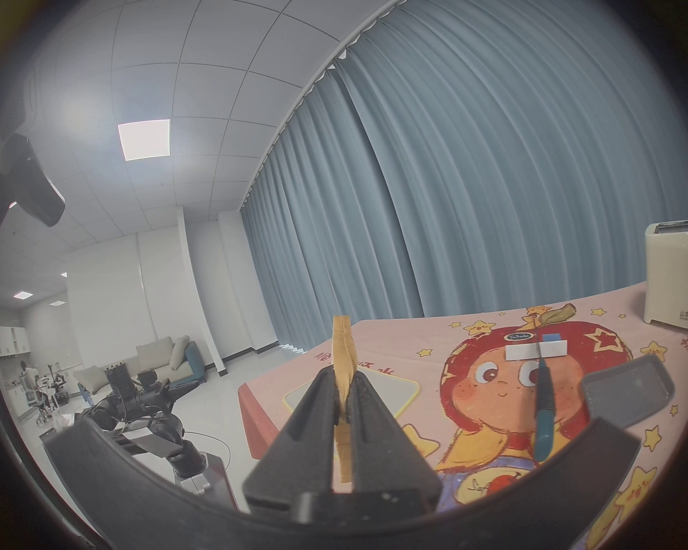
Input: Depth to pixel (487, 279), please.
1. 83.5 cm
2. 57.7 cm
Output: 1.
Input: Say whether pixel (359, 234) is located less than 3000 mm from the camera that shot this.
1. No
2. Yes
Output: 2.
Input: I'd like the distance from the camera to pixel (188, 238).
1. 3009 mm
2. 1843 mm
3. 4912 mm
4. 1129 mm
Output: 1.
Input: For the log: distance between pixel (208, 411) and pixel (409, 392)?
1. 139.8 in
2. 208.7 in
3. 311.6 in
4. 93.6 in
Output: 4.
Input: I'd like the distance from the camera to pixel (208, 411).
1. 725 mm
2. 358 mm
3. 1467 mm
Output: 3.
